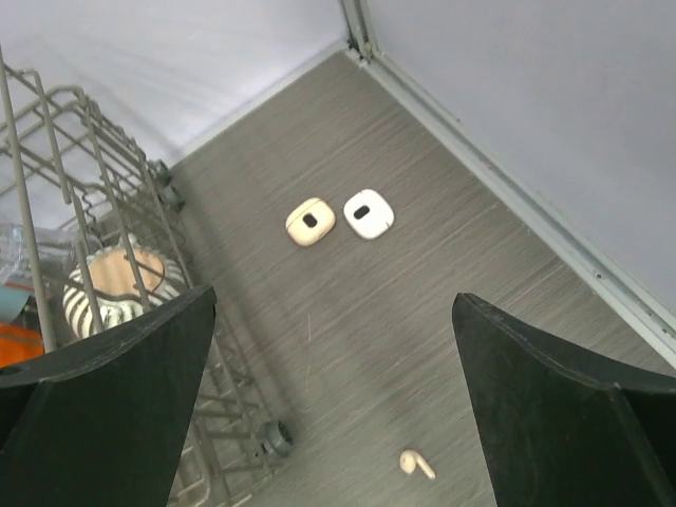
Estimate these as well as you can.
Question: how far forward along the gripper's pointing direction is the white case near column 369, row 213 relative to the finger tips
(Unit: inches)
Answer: About 9.0 inches

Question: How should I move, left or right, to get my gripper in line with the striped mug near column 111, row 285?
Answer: Left

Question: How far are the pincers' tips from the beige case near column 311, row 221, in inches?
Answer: About 12.0 inches

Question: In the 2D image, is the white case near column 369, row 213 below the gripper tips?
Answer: No

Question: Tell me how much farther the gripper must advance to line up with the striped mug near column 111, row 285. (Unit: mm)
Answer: About 114 millimeters

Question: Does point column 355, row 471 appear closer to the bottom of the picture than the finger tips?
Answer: Yes

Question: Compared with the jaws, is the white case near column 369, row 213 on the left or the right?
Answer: Right

